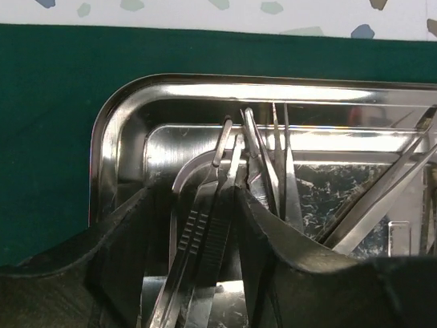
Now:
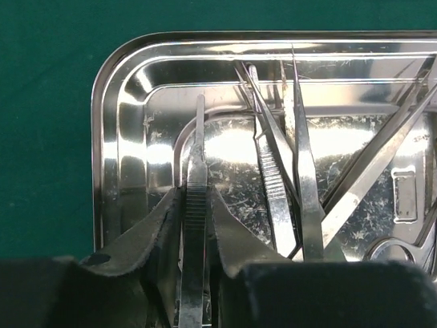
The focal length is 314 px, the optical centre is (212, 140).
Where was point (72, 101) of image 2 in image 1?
[69, 146]
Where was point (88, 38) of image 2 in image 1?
[86, 82]
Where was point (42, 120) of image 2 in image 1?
[39, 165]
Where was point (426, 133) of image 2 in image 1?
[424, 184]
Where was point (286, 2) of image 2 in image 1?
[287, 48]
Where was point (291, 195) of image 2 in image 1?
hidden
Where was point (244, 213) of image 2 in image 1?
hidden
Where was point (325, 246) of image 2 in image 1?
hidden
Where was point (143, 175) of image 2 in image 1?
hidden
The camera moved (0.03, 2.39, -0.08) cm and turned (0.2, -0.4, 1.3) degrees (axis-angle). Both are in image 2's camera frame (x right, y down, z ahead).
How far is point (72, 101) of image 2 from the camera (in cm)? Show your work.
Same point in image 1: (69, 146)
Lens distortion: small
Without the rotation = (69, 146) rotated by (-0.2, 0.4, -1.3) degrees = (72, 150)
Shift in y = 150 - 101 = 49 px
Pixels from centre = 150 - 140 = 10 px
Depth = (focal length × move down - pixels from centre × move ahead) / shift = (314 × 2.39 - 10 × (-0.08)) / 49 = (750.46 - (-0.8)) / 49 = 751.26 / 49 = 15.3 cm
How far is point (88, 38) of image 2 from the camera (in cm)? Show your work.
Same point in image 1: (86, 82)
Lens distortion: small
Without the rotation = (86, 82) rotated by (-0.2, 0.4, -1.3) degrees = (87, 86)
Shift in y = 86 - 38 = 48 px
Pixels from centre = 86 - 140 = -54 px
Depth = (focal length × move down - pixels from centre × move ahead) / shift = (314 × 2.39 - (-54) × (-0.08)) / 48 = (750.46 - 4.32) / 48 = 746.14 / 48 = 15.5 cm
